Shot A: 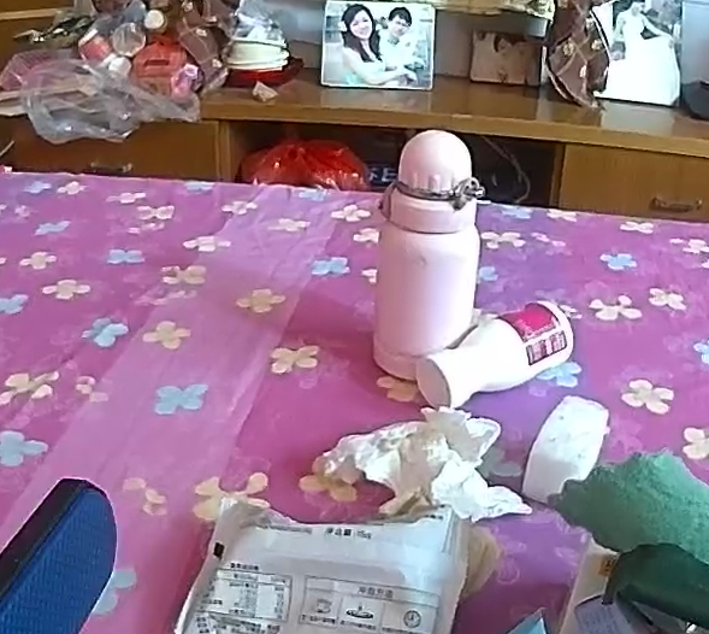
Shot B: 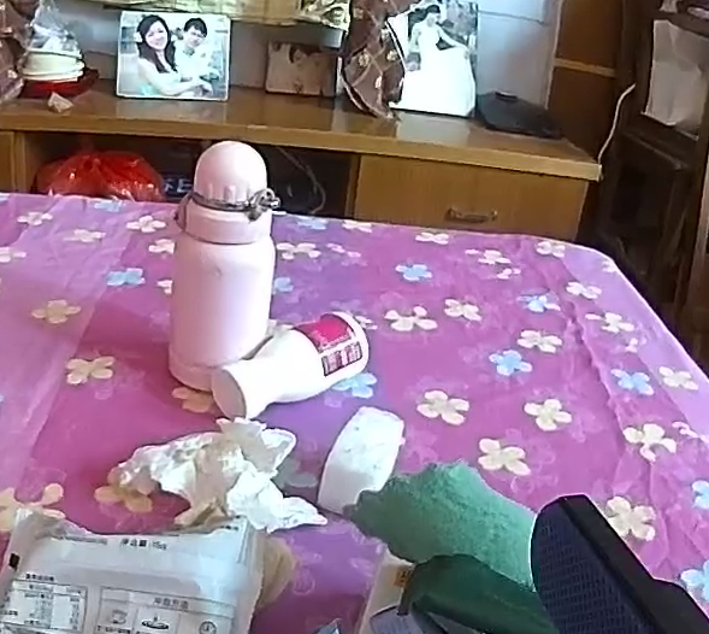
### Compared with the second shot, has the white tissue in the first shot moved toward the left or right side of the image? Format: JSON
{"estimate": "right"}

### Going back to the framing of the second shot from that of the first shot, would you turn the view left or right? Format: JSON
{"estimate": "right"}

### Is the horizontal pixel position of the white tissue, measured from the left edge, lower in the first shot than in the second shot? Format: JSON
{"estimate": "no"}

